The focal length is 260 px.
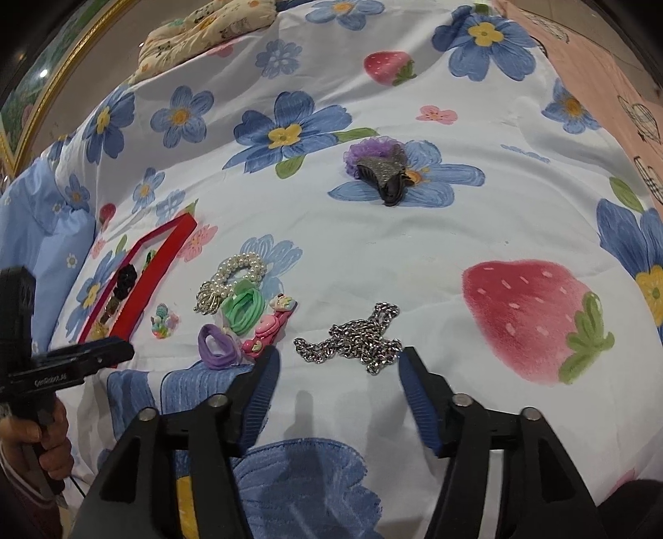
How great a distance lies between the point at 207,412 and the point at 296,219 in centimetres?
23.9

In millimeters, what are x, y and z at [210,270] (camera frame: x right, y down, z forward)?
(-149, -17, 277)

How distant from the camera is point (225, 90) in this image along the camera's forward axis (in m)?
0.431

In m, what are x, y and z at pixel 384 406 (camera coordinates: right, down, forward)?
(0.026, 0.066, 0.126)

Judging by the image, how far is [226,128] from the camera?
1.580ft

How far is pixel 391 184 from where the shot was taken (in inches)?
9.51

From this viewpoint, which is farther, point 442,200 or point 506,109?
point 506,109

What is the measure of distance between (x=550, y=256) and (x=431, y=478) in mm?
184

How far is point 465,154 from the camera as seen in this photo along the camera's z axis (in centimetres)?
27.8

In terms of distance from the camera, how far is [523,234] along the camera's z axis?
177 mm

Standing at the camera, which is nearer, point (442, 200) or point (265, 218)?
point (442, 200)

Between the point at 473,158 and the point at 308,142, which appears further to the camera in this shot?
the point at 308,142

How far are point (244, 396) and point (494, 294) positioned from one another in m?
0.155

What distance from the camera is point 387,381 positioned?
0.454 ft

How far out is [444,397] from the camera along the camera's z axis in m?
0.079

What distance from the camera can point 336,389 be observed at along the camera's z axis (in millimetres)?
142

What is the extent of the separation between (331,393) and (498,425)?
0.319 feet
